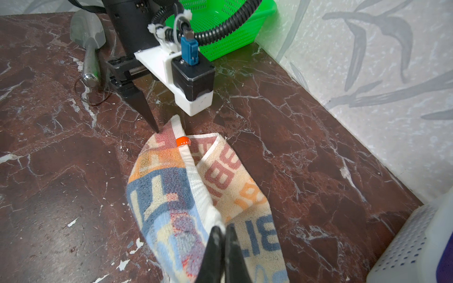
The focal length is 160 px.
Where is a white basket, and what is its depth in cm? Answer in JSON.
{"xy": [408, 262], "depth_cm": 17.9}
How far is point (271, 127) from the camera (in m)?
0.34
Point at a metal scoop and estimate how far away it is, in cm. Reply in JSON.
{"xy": [87, 34], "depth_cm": 37.1}
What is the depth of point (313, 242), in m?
0.24
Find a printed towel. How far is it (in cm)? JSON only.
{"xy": [178, 185], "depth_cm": 18.0}
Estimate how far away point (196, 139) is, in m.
0.29
